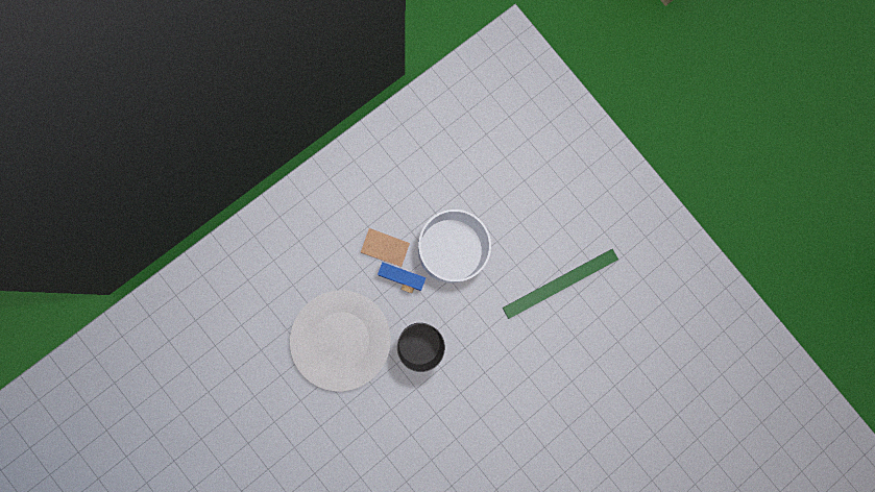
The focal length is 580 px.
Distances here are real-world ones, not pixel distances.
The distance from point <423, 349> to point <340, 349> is 0.13 metres.
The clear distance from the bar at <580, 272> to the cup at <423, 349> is 0.11 metres.
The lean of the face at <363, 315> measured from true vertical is 68 degrees.
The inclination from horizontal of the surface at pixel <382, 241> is 14 degrees.
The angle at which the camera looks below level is 83 degrees.
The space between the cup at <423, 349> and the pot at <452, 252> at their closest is 0.07 metres.
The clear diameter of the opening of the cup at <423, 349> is 0.07 metres.
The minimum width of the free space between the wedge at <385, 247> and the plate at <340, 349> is 0.06 metres.
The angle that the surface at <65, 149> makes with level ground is 90 degrees.
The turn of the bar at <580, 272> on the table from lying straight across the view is 28 degrees.
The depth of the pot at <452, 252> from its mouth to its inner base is 0.08 metres.
